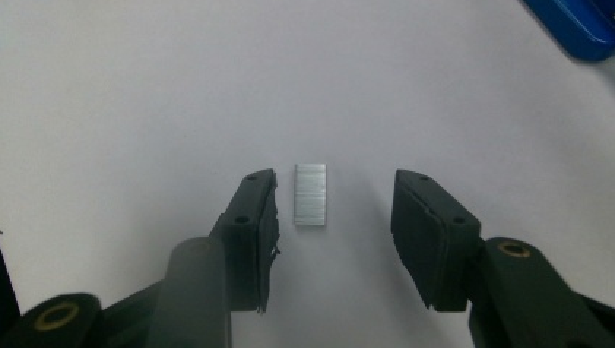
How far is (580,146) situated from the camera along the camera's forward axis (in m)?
0.128

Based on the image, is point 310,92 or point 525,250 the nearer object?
point 525,250

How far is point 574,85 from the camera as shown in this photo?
13.2 centimetres

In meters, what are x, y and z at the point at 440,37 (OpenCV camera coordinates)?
(0.060, -0.061, 0.142)

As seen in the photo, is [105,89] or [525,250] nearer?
[525,250]

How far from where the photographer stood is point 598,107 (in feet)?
0.426

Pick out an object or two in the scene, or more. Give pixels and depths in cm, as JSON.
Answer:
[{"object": "stapler", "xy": [574, 24], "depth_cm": 12.8}]

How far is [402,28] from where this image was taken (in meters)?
0.144

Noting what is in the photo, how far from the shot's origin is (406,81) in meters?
0.139

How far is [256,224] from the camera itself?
7.2 centimetres

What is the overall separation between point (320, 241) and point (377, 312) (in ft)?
0.113

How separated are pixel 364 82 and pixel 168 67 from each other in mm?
92

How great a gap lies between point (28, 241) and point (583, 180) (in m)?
0.234

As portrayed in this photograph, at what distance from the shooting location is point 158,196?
138mm

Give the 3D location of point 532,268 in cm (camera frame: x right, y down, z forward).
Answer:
(4.2, 1.7, 5.9)

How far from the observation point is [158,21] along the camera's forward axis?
0.155m

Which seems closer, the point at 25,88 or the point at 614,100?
the point at 614,100

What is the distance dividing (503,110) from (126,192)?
16.6cm
